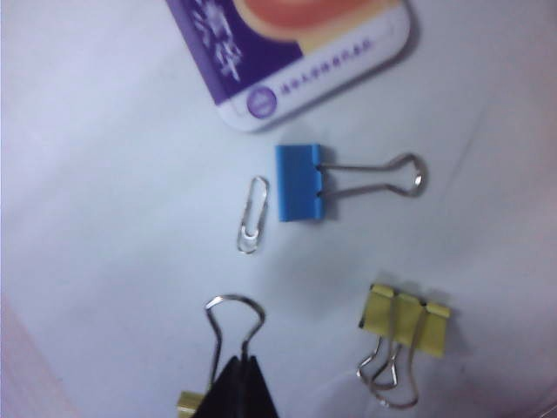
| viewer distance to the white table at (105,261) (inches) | 6.2 |
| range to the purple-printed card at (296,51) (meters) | 0.132 |
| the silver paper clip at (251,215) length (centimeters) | 2.9 |
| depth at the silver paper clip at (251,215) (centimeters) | 14.4 |
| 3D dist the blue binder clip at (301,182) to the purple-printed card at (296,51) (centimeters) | 4.3 |
